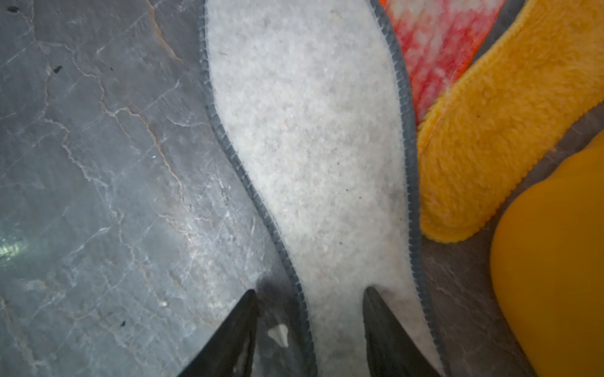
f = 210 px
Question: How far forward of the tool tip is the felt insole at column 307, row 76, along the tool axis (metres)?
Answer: 0.044 m

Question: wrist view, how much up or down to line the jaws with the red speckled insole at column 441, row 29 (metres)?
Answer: up: 0.105 m

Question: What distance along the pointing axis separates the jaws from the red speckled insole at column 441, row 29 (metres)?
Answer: 0.065 m

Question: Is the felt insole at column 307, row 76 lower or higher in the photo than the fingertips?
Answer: higher

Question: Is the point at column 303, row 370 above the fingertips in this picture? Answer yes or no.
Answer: no

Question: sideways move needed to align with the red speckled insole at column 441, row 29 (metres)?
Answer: right: 0.066 m

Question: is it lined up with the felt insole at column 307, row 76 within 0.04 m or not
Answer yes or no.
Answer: no

